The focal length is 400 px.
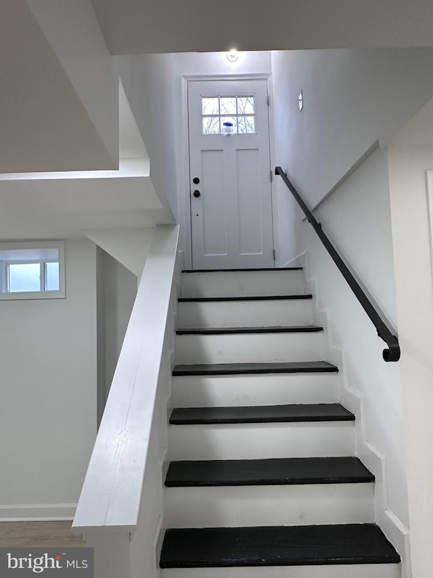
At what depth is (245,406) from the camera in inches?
82.6

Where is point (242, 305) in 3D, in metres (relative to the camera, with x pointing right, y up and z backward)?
(0.17, -0.11, -2.66)

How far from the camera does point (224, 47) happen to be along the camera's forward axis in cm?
97

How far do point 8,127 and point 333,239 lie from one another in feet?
5.91

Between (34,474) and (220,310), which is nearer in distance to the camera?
(220,310)

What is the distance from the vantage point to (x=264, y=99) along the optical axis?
4215mm

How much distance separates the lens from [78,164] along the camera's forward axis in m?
1.14

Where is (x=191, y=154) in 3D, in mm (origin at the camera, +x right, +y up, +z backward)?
(-266, 1412, -4152)

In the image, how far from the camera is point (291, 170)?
10.8 ft

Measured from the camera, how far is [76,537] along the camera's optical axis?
2891 millimetres

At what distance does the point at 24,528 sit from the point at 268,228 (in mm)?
3365

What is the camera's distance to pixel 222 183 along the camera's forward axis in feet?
13.6

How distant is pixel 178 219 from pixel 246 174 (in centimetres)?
87

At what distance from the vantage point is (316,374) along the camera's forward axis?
2.13m

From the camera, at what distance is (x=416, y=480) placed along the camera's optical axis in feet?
4.85

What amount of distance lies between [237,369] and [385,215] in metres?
1.07

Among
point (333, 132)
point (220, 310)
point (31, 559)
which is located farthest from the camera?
point (220, 310)

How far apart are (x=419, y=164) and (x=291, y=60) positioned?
2218mm

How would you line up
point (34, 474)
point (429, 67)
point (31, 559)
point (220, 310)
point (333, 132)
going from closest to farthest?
point (429, 67) < point (31, 559) < point (333, 132) < point (220, 310) < point (34, 474)

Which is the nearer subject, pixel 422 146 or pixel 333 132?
pixel 422 146

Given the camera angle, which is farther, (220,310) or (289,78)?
(289,78)

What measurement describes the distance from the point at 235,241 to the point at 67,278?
171 centimetres

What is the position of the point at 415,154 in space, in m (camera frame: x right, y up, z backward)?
(0.77, 0.52, -1.54)
